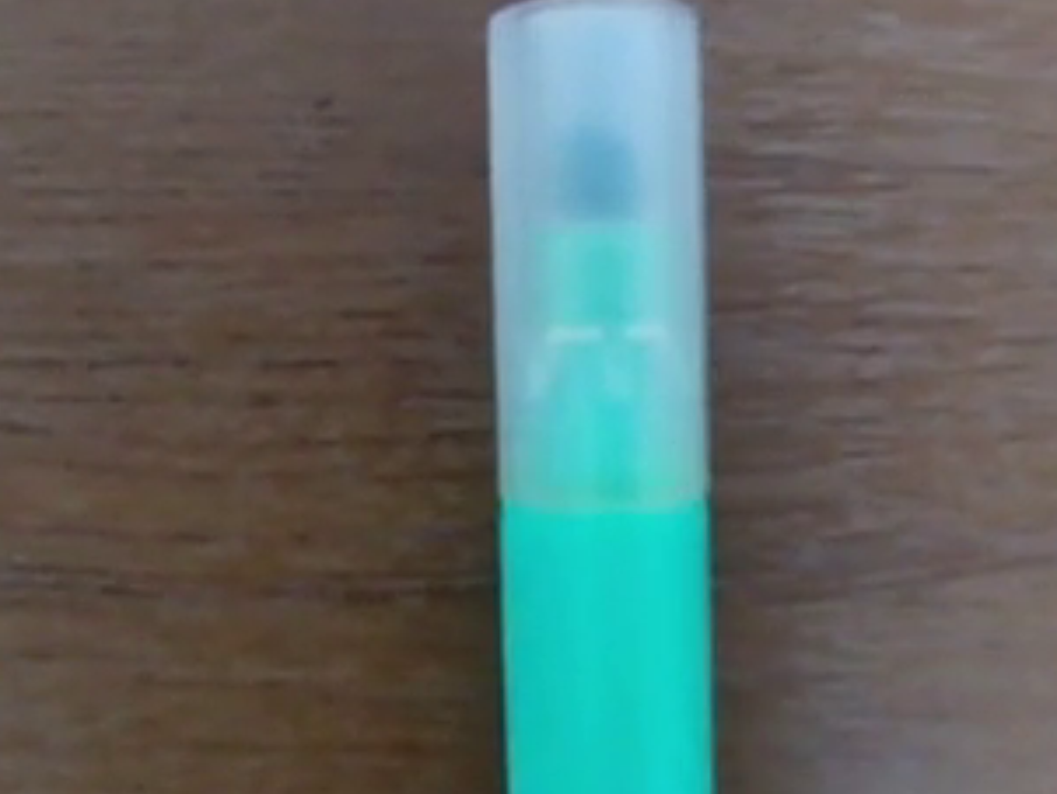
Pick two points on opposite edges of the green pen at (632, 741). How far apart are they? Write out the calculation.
Physical span ≈ 1.5 cm
Opposite edges: (506, 744), (713, 740)
Span in the image = √((713 − 506)² + (744 − 740)²) = 207 px
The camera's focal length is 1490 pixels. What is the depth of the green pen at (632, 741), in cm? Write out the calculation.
Depth = focal length × physical span ÷ span in the image = 1490 × 1.5 ÷ 207 = 10.8 cm
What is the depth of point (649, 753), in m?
0.103
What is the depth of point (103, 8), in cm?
10.4
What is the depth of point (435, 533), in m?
0.111
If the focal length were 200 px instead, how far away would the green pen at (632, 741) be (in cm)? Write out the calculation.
Depth = focal length × physical span ÷ span in the image = 200 × 1.5 ÷ 207 = 1.4 cm
